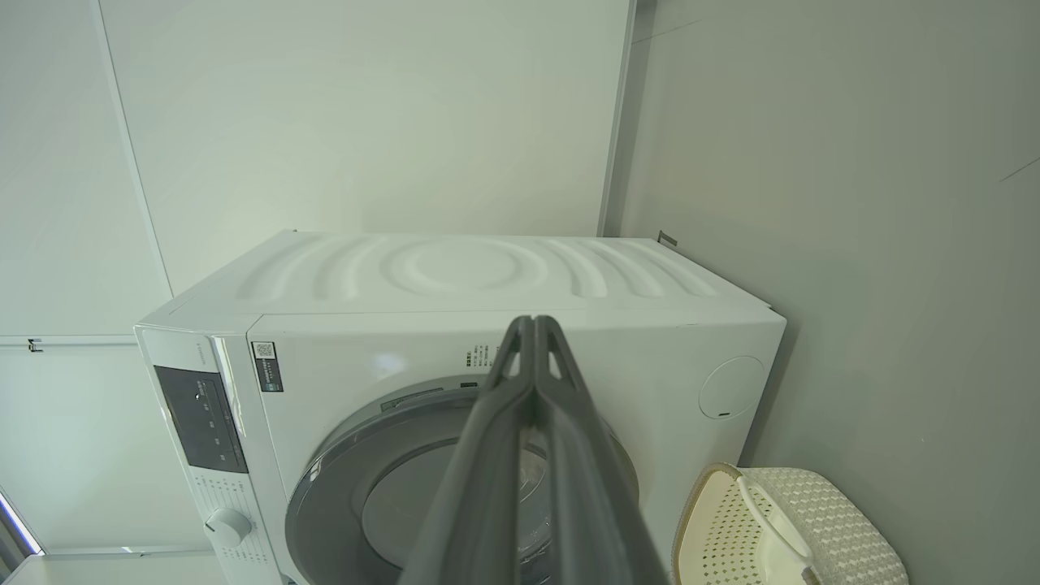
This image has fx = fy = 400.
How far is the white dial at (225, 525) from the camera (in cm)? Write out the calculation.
Real size ≈ 5.6 cm
Edges: (211, 514), (242, 539)
Size in the image = √((242 - 211)² + (539 - 514)²) = 40 px
Depth = focal length · real size / size in the image = 400 · 5.6 / 40 = 56.0 cm
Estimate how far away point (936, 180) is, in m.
0.388
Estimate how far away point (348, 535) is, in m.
0.570
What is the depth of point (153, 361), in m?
0.453
